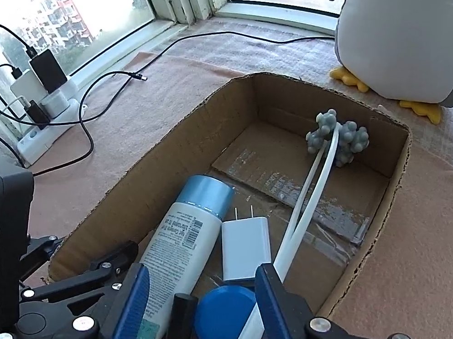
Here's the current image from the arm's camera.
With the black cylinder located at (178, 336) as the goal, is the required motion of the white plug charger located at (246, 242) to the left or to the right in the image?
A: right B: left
B
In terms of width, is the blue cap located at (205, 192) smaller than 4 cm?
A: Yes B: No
A
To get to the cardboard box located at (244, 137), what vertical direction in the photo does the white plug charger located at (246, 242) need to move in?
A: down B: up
B
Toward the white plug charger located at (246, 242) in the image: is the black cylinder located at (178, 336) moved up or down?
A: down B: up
B
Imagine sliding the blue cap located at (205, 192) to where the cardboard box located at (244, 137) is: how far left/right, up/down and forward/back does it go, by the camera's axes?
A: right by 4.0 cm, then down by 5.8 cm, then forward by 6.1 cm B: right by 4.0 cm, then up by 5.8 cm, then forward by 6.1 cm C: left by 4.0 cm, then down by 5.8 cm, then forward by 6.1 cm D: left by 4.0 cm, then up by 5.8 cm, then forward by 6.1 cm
B
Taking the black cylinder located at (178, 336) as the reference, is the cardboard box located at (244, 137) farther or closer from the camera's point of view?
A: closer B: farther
B
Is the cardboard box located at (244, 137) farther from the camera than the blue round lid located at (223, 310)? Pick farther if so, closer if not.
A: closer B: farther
B
